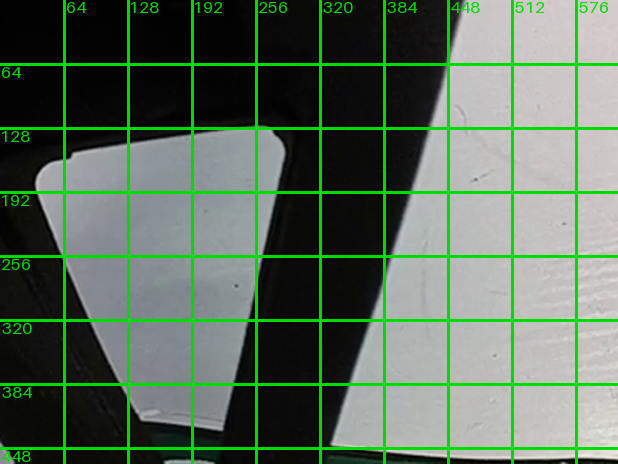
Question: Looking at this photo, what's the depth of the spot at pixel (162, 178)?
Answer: Around 26.1 centimeters.

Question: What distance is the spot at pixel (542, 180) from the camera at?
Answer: Around 20.9 centimeters.

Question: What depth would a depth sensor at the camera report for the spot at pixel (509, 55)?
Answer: Around 24.6 centimeters.

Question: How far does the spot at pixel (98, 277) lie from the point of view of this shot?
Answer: Around 24.0 centimeters.

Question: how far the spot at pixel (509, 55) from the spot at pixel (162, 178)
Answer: Around 16.7 centimeters.

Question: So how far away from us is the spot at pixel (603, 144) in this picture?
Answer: Around 20.9 centimeters.

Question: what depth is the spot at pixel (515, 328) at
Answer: Around 18.3 centimeters.

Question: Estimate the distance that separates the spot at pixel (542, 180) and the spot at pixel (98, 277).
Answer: Around 18.4 centimeters.

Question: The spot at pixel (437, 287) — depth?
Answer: Around 19.8 centimeters.

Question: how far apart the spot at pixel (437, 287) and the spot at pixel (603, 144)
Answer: Around 8.9 centimeters.

